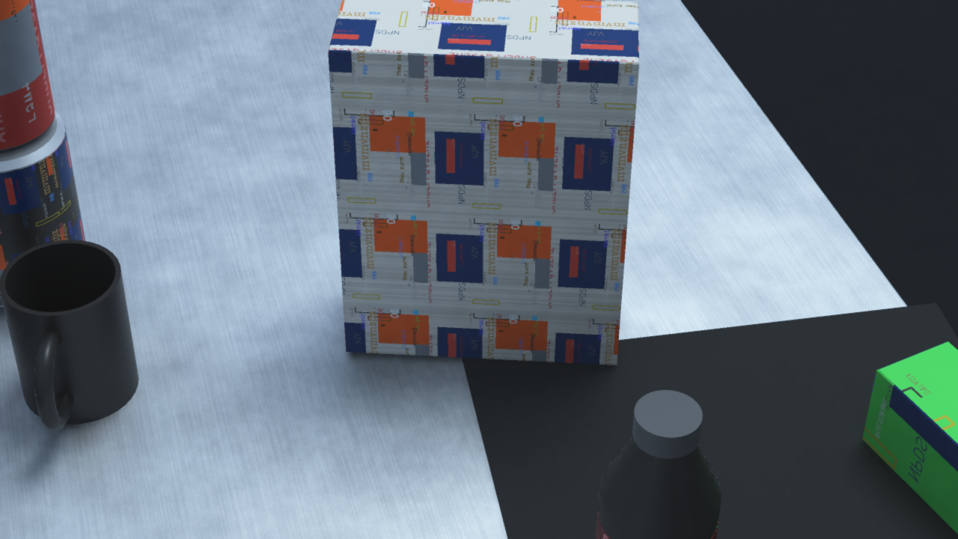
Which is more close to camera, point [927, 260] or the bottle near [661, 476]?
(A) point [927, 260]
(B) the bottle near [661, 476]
B
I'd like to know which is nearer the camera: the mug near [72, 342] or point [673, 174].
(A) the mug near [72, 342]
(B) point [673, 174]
A
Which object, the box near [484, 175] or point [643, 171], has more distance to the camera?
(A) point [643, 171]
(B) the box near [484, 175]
A
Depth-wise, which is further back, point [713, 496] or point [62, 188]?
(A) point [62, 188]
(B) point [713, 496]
A
